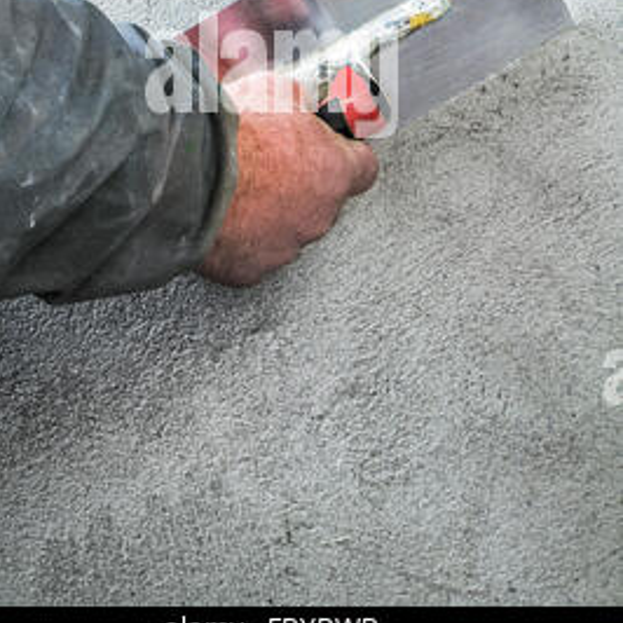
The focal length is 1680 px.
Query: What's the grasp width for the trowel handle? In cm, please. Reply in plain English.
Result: Around 3.9 centimetres across.
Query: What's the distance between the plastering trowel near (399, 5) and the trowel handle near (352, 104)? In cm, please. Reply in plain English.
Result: Somewhere around 7.8 centimetres.
